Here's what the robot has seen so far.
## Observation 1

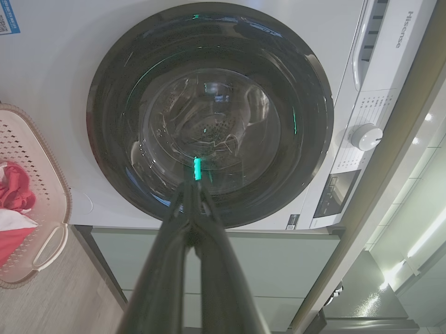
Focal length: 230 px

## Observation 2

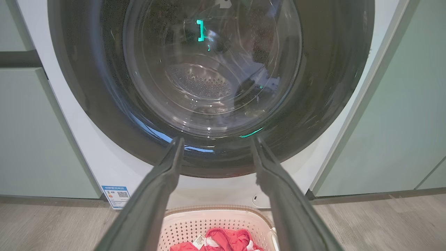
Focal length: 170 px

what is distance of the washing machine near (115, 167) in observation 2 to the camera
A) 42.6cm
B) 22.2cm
A) 42.6cm

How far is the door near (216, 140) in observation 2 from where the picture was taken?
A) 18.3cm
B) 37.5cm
B) 37.5cm

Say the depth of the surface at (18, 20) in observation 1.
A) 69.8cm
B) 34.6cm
B) 34.6cm

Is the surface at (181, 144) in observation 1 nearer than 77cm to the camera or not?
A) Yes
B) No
A) Yes

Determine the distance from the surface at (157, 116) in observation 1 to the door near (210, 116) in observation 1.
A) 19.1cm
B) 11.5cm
B) 11.5cm

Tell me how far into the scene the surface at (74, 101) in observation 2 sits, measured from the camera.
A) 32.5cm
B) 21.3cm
A) 32.5cm

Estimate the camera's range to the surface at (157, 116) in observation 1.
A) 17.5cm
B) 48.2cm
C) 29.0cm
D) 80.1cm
B) 48.2cm

